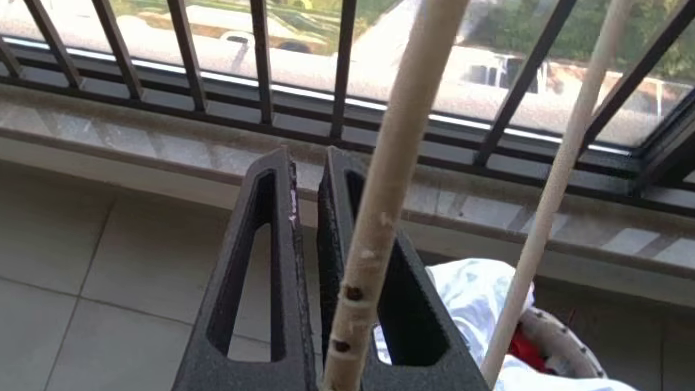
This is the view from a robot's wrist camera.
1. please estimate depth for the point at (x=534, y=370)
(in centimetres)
104.9
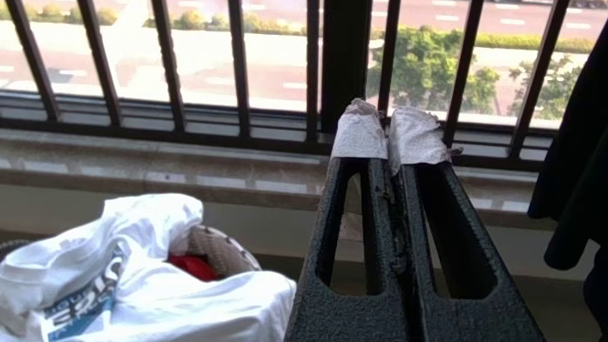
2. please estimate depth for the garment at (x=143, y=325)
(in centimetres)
74.1
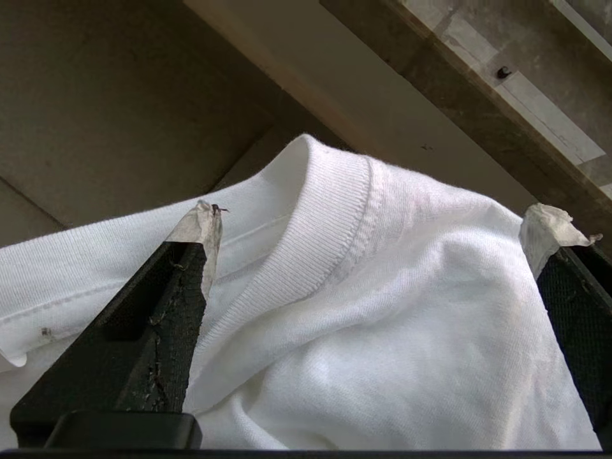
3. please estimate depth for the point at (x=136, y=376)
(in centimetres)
6.9
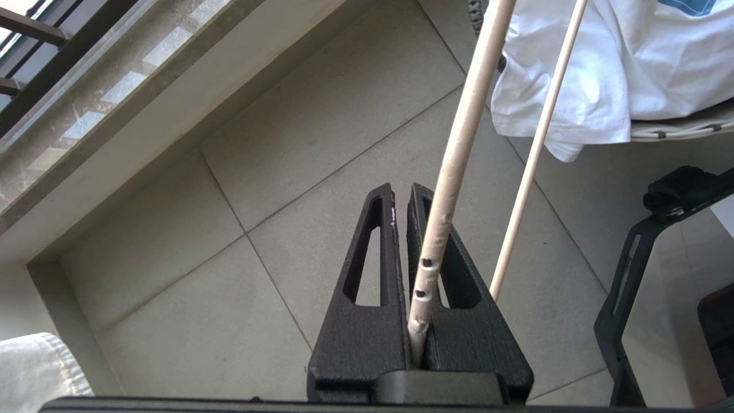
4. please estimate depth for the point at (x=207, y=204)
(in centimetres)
93.5
